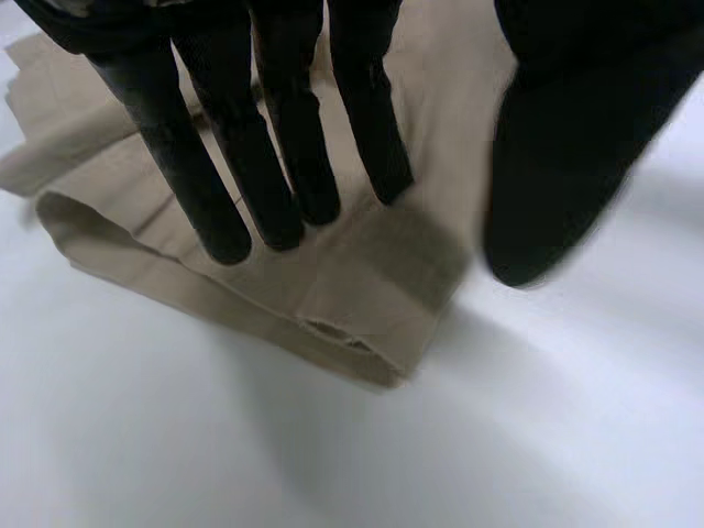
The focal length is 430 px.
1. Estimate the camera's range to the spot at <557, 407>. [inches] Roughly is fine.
Its depth is about 8 in.
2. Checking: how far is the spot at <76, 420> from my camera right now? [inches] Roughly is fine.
Close to 8 in.
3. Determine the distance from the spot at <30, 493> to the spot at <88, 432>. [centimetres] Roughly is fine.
roughly 3 cm
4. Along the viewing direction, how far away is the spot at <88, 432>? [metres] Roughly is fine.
Depth: 0.20 m.
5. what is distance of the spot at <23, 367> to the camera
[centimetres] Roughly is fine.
It's roughly 22 cm from the lens.
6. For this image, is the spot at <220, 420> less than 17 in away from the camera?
yes
